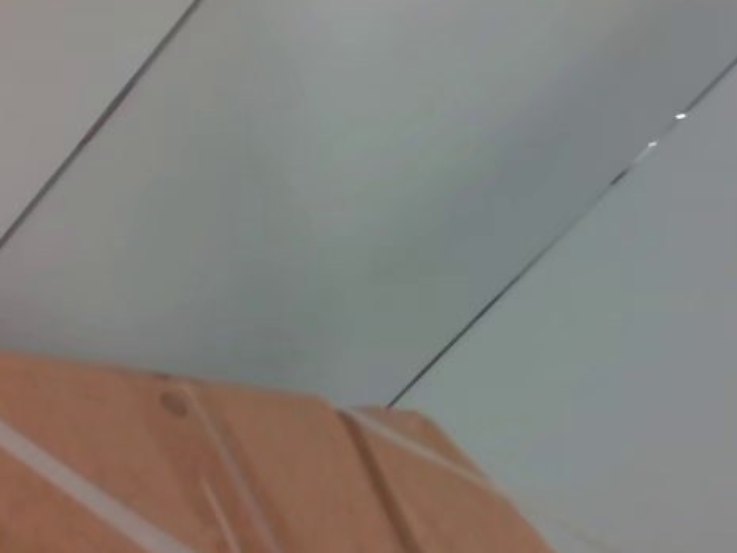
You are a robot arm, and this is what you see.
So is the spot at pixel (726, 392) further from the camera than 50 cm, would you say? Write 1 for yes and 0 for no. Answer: 1
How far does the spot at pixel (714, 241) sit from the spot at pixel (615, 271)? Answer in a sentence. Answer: The Euclidean distance from the spot at pixel (615, 271) to the spot at pixel (714, 241) measures 7.4 cm.
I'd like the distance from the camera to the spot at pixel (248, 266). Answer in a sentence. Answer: The depth of the spot at pixel (248, 266) is 73.8 cm.
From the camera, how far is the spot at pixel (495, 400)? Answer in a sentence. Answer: Judging by eye, the spot at pixel (495, 400) is 80.0 cm from the camera.
